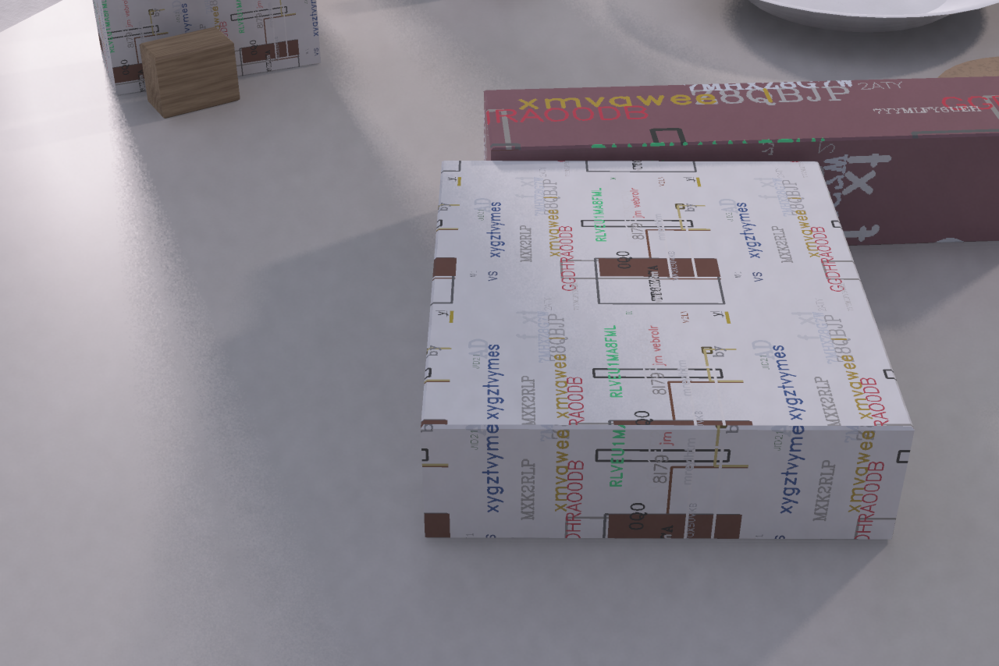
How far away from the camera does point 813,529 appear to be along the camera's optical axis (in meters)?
0.394

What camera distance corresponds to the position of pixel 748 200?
468mm

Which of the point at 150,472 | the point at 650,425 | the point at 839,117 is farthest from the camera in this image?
the point at 839,117

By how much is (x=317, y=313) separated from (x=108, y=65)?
20.5 centimetres

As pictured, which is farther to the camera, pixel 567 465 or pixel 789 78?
pixel 789 78

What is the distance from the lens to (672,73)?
0.637 meters

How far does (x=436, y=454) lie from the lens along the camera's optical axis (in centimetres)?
37.9

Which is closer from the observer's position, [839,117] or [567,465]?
[567,465]

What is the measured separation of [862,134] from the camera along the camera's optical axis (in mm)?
497

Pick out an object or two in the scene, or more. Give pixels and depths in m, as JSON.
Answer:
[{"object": "box", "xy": [653, 357], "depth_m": 0.399}]

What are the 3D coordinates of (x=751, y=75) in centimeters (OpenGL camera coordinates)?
(10.9, 11.2, -63.6)

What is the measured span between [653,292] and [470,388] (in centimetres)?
7.0

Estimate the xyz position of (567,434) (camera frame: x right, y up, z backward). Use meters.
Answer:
(0.017, -0.026, -0.375)

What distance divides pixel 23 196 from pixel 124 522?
7.68 inches

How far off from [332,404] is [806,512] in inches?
5.76

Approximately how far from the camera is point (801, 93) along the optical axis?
523 millimetres

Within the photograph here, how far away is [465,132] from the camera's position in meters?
0.592

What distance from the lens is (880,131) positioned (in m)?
0.499
